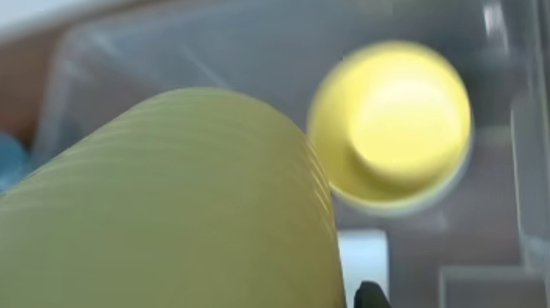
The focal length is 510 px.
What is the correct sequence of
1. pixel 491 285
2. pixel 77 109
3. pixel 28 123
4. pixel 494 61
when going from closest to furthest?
pixel 491 285
pixel 494 61
pixel 77 109
pixel 28 123

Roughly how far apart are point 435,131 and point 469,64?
3.51 inches

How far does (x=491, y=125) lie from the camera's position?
1.225ft

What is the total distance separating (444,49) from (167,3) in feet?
1.15

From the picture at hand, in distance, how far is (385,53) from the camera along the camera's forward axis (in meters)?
0.35

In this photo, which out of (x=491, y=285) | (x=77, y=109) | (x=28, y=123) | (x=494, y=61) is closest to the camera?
(x=491, y=285)

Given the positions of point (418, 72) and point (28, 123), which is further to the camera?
point (28, 123)

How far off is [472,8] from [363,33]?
8.4 centimetres

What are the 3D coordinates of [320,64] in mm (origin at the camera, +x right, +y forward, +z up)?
(41, 438, 78)

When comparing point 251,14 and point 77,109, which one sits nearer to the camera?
point 251,14

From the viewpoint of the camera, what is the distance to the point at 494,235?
0.35 meters

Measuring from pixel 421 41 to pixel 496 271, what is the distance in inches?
7.17

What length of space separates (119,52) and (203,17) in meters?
0.10

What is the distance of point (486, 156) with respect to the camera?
36.9cm

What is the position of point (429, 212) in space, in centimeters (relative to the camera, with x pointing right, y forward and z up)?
(12.0, 38.1, -4.5)

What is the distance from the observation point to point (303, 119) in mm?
463

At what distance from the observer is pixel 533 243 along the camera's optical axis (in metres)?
0.34

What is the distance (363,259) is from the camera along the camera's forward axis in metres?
0.40

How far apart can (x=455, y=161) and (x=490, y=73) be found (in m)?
0.10

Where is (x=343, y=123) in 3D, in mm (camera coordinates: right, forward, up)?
(52, 371, 23)

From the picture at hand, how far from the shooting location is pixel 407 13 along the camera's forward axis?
35.2cm

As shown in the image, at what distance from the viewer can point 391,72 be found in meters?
0.36

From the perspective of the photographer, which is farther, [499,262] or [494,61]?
[494,61]
